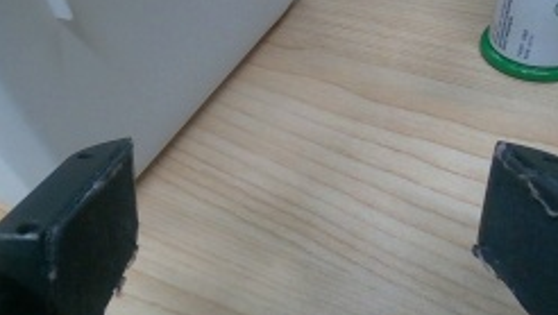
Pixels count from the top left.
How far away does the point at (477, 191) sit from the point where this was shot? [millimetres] 150 mm
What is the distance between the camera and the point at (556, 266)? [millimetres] 76 mm
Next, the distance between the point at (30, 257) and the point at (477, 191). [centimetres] 12.6 cm
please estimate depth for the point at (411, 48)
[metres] 0.199 m
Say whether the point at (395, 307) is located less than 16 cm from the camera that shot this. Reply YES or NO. YES
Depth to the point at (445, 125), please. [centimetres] 16.9 cm
